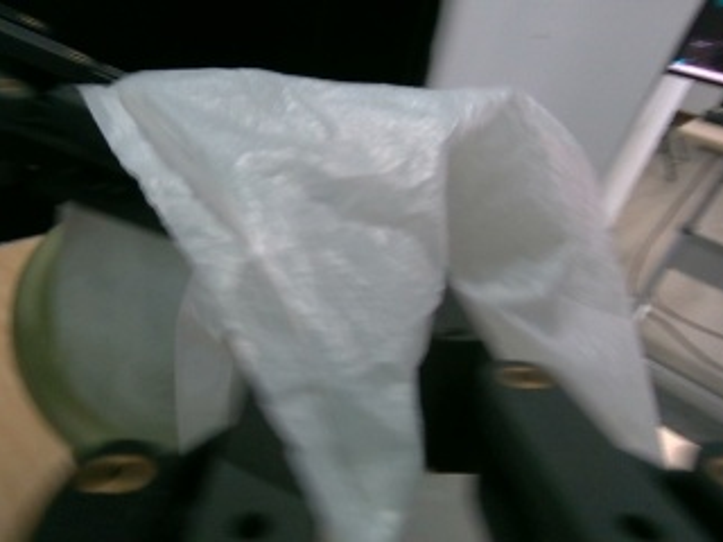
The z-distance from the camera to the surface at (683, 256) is 1.64m.
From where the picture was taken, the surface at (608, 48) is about 1.49m away.
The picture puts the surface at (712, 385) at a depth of 1.63m.
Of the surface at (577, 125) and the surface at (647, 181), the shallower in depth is the surface at (577, 125).
